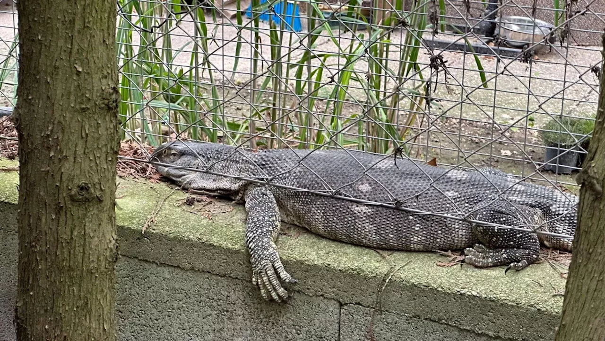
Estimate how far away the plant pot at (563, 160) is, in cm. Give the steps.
Edges: (544, 159), (578, 159)
Physical size: about 27.5 cm
Size in the image = 578 - 544 = 34 px
Focal length: about 690 px
Depth = focal length * physical size / size in the image = 690 * 27.5 / 34 = 558.1 cm
